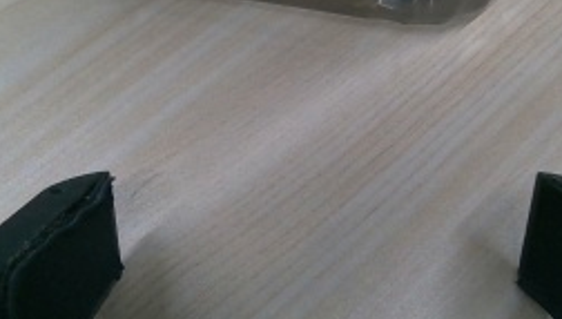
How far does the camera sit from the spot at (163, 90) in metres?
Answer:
0.125 m
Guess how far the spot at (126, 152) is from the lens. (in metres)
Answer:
0.116 m
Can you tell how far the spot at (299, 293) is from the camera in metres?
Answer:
0.100 m
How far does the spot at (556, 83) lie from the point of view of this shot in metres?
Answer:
0.126 m
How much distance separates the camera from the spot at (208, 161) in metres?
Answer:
0.115 m
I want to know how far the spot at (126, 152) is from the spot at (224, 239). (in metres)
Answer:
0.033 m
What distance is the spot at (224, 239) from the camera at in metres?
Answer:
0.105 m
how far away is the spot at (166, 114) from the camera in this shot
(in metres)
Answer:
0.121 m
